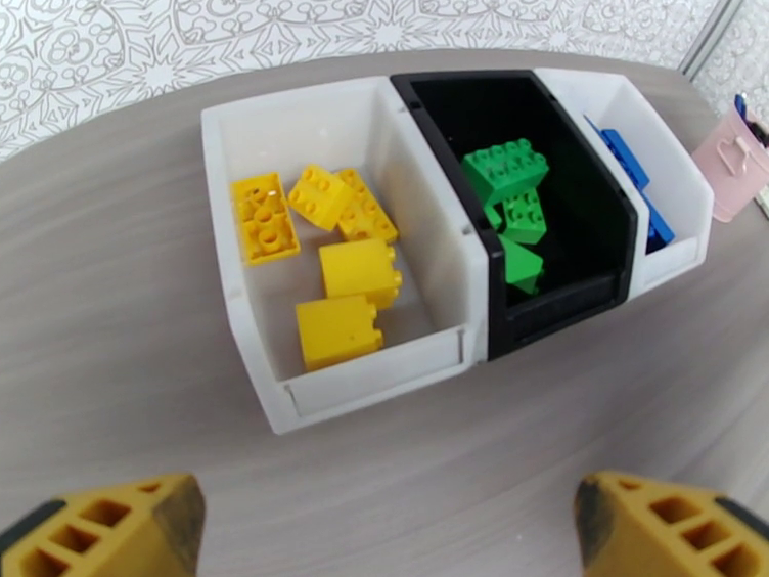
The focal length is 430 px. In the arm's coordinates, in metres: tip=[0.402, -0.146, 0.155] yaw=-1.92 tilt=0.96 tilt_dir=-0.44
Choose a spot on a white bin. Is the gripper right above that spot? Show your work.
White bin: at (683, 260)
Going straight down, the gripper lands at: (349, 502)
Error right in the picture ≈ 0.257 m
Error up in the picture ≈ 0.153 m
Picture right, in the arm's axes = (cos(yaw), sin(yaw)) = (cos(-1.92), sin(-1.92)) = (-0.342, -0.940)
Picture up, in the arm's axes = (-sin(yaw), cos(yaw)) = (0.940, -0.342)
Move = error right * picture right + error up * picture up = 0.257 * (-0.342, -0.940) + 0.153 * (0.940, -0.342) = (0.056, -0.294) m
Target = tip + move = (0.402, -0.146) + (0.056, -0.294) = (0.458, -0.440) m
Distance to move = sqrt(0.056^2 + (-0.294)^2) = 0.299 m
Lined up (within 0.02 m)? 0.299 >= 0.02, so no
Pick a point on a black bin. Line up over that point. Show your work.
Black bin: at (567, 302)
Going straight down, the gripper lands at: (349, 502)
Error right in the picture ≈ 0.124 m
Error up in the picture ≈ 0.108 m
Picture right, in the arm's axes = (cos(yaw), sin(yaw)) = (cos(-1.92), sin(-1.92)) = (-0.342, -0.940)
Picture up, in the arm's axes = (-sin(yaw), cos(yaw)) = (0.940, -0.342)
Move = error right * picture right + error up * picture up = 0.124 * (-0.342, -0.940) + 0.108 * (0.940, -0.342) = (0.059, -0.153) m
Target = tip + move = (0.402, -0.146) + (0.059, -0.153) = (0.461, -0.299) m
Distance to move = sqrt(0.059^2 + (-0.153)^2) = 0.164 m
Lined up before the move (within 0.02 m)? 0.164 >= 0.02, so no
